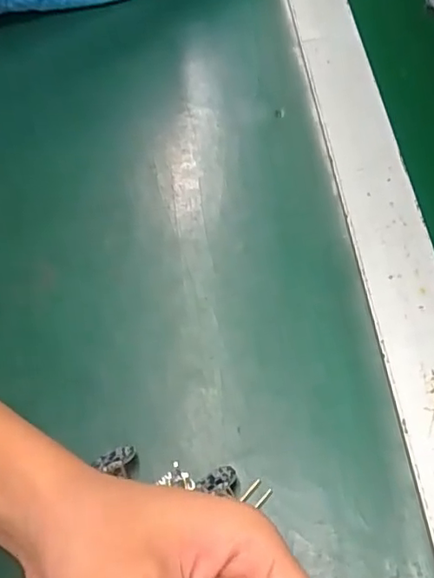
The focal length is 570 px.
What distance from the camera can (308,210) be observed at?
1.301 feet

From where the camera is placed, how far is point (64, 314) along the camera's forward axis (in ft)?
1.204

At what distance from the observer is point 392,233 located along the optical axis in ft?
1.222

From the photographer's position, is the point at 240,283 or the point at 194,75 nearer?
the point at 240,283

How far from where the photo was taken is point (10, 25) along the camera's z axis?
1.776 feet

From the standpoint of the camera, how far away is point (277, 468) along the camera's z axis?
0.299 meters

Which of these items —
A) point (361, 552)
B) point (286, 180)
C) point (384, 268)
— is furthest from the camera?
point (286, 180)

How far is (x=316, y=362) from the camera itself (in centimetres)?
32.9

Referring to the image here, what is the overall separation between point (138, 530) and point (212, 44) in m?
0.428

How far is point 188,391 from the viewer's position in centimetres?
32.6

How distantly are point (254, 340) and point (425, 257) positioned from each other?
12.1 centimetres

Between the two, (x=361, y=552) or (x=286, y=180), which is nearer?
(x=361, y=552)

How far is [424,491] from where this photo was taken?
10.98 inches

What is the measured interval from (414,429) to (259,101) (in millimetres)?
285

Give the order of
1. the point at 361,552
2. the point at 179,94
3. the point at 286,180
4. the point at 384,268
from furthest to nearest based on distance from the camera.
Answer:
the point at 179,94 > the point at 286,180 > the point at 384,268 > the point at 361,552

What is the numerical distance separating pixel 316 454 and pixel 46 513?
14.7 cm

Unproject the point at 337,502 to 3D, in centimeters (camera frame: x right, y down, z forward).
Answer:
(6.2, 11.1, 28.4)

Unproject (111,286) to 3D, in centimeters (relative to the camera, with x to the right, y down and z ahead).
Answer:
(-6.8, -0.1, 37.6)

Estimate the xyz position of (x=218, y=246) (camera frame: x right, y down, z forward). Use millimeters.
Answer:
(1, -28, 386)

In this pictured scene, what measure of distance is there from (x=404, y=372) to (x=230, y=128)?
23.6 cm

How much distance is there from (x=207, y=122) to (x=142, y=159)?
2.24 inches

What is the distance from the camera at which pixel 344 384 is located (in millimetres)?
318

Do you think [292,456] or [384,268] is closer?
[292,456]
